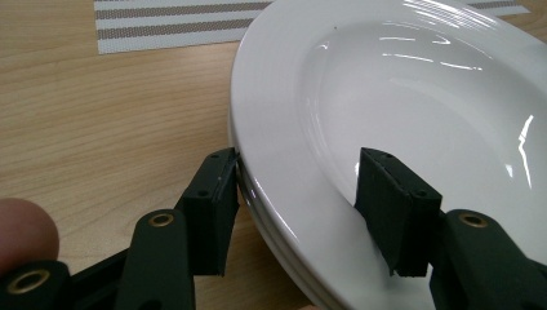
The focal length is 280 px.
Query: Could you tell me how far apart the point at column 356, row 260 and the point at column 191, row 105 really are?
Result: I get 0.130 m.
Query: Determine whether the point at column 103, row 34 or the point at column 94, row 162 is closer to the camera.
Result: The point at column 94, row 162, by the look of it.
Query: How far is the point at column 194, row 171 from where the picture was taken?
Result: It's roughly 0.145 m from the lens.
